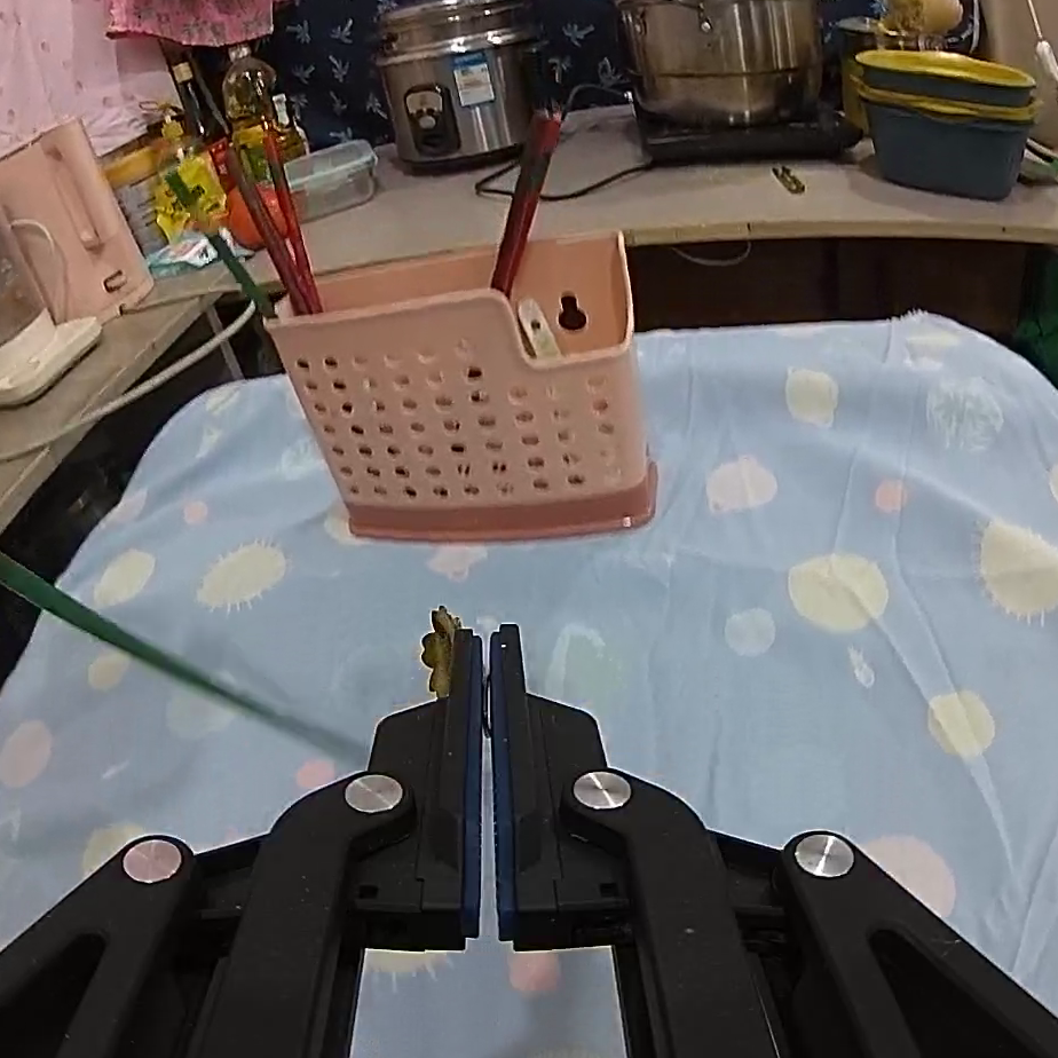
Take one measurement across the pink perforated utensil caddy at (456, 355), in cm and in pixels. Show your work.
Real size: about 16.0 cm
Edges: (443, 255), (482, 539)
Size in pixels = sqrt((482 - 443)^2 + (539 - 255)^2) = 287 px
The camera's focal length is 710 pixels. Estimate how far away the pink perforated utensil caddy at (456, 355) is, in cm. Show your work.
Depth = focal length * real size / size in pixels = 710 * 16.0 / 287 = 39.6 cm
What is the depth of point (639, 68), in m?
0.79
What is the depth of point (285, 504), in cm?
47.6
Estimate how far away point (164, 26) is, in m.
0.94
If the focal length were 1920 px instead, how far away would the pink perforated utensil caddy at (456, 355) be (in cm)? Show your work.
Depth = focal length * real size / size in pixels = 1920 * 16.0 / 287 = 107.0 cm
